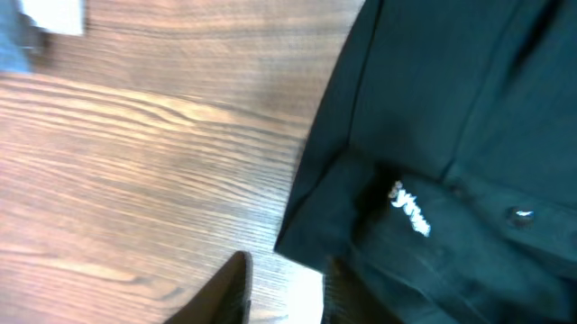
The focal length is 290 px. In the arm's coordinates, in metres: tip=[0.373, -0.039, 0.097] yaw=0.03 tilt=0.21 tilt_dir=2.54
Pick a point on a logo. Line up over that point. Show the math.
Logo: at (406, 198)
Going straight down, the gripper lands at: (315, 168)
Offset right in the image ≈ 0.053 m
Offset up in the image ≈ -0.009 m
Image right, in the arm's axes = (cos(yaw), sin(yaw)) = (cos(0.03), sin(0.03)) = (1.000, 0.030)
Image up, in the arm's axes = (-sin(yaw), cos(yaw)) = (-0.030, 1.000)
Move = offset right · image right + offset up · image up = 0.053 · (1.000, 0.030) + (-0.009) · (-0.030, 1.000) = (0.053, -0.007) m
Goal = tip + move = (0.373, -0.039) + (0.053, -0.007) = (0.426, -0.046) m
Distance to move = √(0.053² + (-0.007)²) = 0.053 m
Lined up already (within 0.02 m)? 0.053 ≥ 0.02, so no
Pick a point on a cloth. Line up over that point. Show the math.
Cloth: at (434, 198)
Going straight down, the gripper lands at: (315, 168)
Offset right in the image ≈ 0.069 m
Offset up in the image ≈ -0.009 m
Image right, in the arm's axes = (cos(yaw), sin(yaw)) = (cos(0.03), sin(0.03)) = (1.000, 0.030)
Image up, in the arm's axes = (-sin(yaw), cos(yaw)) = (-0.030, 1.000)
Move = offset right · image right + offset up · image up = 0.069 · (1.000, 0.030) + (-0.009) · (-0.030, 1.000) = (0.069, -0.007) m
Goal = tip + move = (0.373, -0.039) + (0.069, -0.007) = (0.442, -0.046) m
Distance to move = √(0.069² + (-0.007)²) = 0.069 m
Lined up already (within 0.02 m)? 0.069 ≥ 0.02, so no
